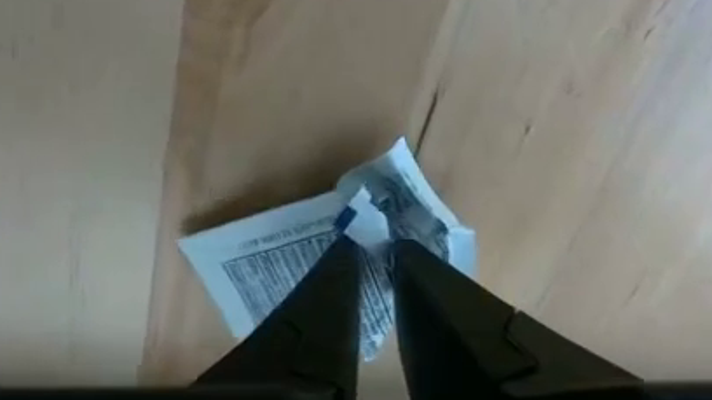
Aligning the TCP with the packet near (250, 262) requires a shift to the left.
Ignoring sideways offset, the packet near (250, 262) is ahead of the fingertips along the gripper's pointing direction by 8 mm.
